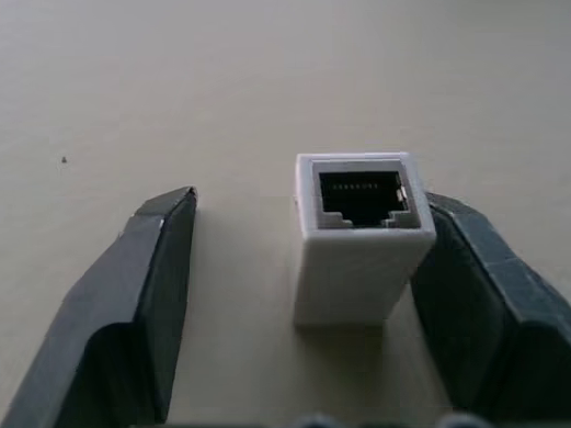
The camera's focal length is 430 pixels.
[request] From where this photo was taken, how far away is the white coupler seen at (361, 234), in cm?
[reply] 7.1
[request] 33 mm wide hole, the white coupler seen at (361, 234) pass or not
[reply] Yes
